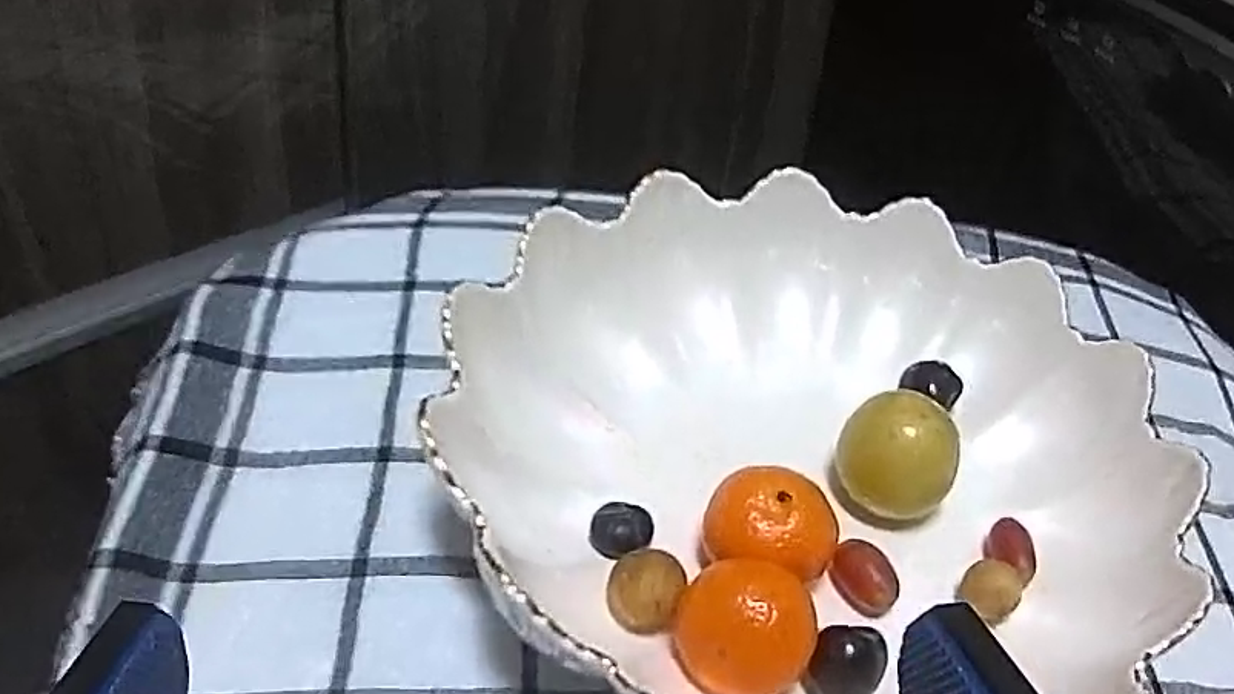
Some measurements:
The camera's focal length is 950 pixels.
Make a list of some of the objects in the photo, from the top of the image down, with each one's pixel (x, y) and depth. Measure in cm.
- green round fruit: [896, 456]; 32.3 cm
- dark purple grape: [618, 528]; 32.1 cm
- brown round fruit: [1008, 541]; 31.7 cm
- brown round fruit: [859, 571]; 30.9 cm
- brown round fruit: [644, 588]; 29.1 cm
- brown round fruit: [993, 588]; 29.8 cm

